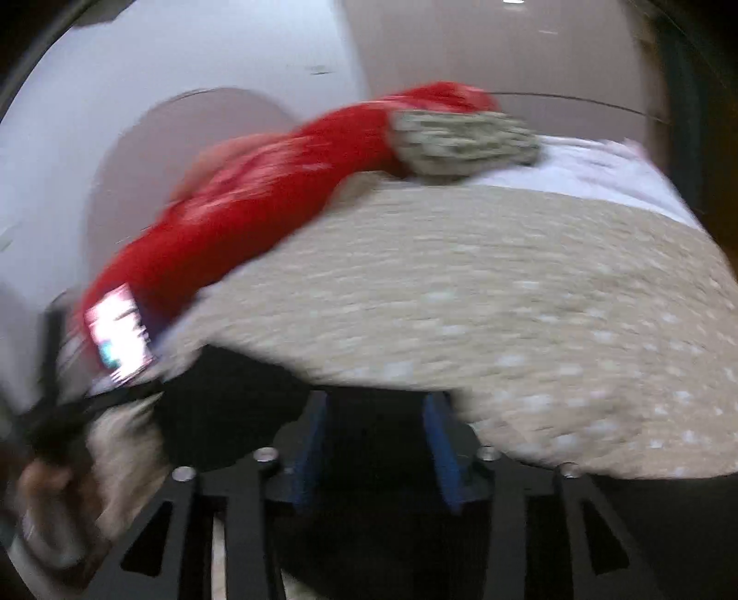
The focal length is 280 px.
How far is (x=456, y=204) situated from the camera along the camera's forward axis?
47.5cm

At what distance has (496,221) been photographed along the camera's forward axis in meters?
0.392

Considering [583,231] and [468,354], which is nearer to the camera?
[468,354]

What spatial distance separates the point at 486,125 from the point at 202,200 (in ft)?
2.703

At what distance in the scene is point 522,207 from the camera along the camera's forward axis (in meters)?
0.410

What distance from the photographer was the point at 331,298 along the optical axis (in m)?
0.357

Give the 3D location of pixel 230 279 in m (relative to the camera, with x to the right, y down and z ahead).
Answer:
(-0.259, -0.085, 0.484)

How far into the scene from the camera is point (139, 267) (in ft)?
1.359

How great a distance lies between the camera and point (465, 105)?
81.6cm

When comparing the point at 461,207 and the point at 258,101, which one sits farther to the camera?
the point at 258,101

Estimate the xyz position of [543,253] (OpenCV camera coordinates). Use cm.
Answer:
(22.1, -9.2, 30.9)

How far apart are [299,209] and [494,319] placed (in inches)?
18.29

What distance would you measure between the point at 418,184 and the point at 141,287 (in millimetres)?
636

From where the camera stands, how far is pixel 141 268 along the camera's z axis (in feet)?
1.362

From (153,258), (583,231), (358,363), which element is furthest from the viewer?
(153,258)

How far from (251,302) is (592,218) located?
562 mm

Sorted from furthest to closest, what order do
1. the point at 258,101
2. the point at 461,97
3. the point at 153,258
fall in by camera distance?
the point at 258,101 > the point at 461,97 > the point at 153,258

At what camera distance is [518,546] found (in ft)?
0.136

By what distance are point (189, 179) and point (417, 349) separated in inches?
48.43

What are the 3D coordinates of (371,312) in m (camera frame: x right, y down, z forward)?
(0.002, -0.015, 0.317)

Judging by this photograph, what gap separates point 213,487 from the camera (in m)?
0.062

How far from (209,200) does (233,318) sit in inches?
18.80

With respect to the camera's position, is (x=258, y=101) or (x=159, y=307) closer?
(x=159, y=307)
